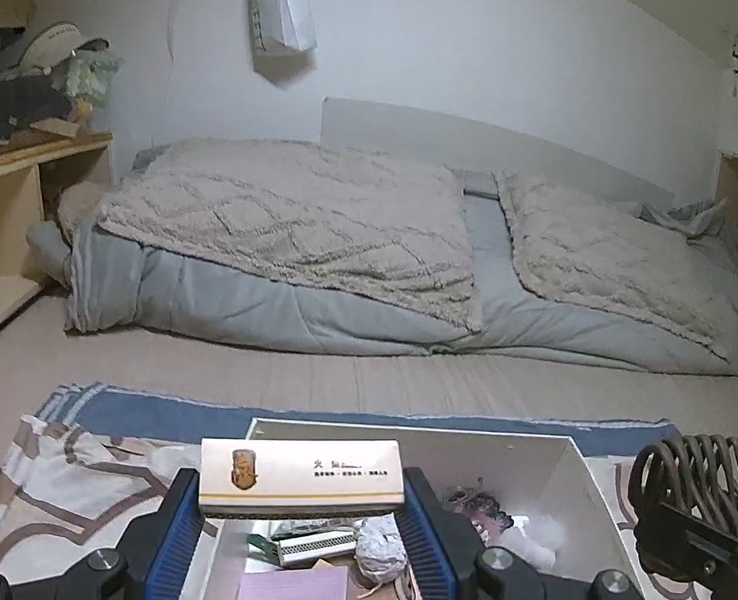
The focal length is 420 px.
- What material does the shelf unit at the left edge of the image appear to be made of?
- The shelf unit appears to be made of wood.
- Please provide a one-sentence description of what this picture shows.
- A gripper holds a small white carton with a yellow stripe in a bedroom, with an open container of assorted items below it and a bed with grey bedding and beige fluffy covers in the background.
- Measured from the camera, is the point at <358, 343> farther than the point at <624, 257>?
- No
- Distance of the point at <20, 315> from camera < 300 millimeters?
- No
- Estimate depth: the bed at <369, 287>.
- Along the camera's viewing axis, the bed at <369, 287> is 709 millimeters out.
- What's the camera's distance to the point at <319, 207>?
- In camera coordinates, the point at <319, 207> has a depth of 763 millimeters.
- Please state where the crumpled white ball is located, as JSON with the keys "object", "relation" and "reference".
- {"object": "crumpled white ball", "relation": "in", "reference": "open white box"}
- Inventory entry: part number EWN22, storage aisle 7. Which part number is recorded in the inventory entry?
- The recorded part number is EWN22.
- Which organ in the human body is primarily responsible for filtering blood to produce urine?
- The kidney
